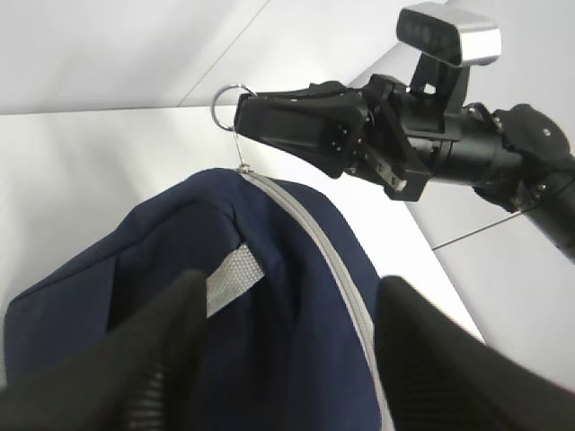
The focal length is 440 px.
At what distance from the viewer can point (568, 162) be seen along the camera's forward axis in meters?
0.298

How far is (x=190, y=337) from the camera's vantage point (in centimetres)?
10.0

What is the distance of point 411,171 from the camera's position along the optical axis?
239mm

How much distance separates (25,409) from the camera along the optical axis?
56 mm

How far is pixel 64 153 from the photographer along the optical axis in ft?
1.390

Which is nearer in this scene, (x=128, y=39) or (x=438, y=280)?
(x=128, y=39)

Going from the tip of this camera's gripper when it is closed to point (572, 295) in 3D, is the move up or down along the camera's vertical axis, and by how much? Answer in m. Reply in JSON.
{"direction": "down", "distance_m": 0.111}

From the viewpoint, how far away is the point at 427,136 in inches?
10.91

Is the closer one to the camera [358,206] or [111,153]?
[111,153]

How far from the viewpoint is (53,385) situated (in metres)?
0.064

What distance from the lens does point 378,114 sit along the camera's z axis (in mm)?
274

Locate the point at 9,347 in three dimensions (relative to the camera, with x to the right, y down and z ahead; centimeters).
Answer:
(-18.5, 9.8, 29.7)

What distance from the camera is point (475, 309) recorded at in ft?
2.488

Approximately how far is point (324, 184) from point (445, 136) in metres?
0.379

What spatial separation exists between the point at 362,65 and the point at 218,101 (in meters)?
0.303

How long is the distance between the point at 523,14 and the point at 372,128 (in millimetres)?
529

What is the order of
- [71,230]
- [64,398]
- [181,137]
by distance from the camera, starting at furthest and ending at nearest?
[181,137] → [71,230] → [64,398]

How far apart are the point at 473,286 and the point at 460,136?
1.787 ft

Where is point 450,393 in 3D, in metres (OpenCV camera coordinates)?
(0.027, 0.032, 0.073)

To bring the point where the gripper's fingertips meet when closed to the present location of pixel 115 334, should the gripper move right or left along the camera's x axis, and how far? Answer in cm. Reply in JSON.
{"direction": "left", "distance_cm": 3.4}

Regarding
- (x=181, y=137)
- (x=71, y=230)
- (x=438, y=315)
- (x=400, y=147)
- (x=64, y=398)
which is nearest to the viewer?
(x=64, y=398)

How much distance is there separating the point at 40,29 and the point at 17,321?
0.745 feet

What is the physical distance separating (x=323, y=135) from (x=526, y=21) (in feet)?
1.787

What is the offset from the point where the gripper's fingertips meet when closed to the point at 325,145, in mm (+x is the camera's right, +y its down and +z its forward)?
(22, -67, 158)

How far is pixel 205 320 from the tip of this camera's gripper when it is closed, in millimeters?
24

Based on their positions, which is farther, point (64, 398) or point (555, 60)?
point (555, 60)

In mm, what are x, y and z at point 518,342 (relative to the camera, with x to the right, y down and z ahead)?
(377, 231, 726)
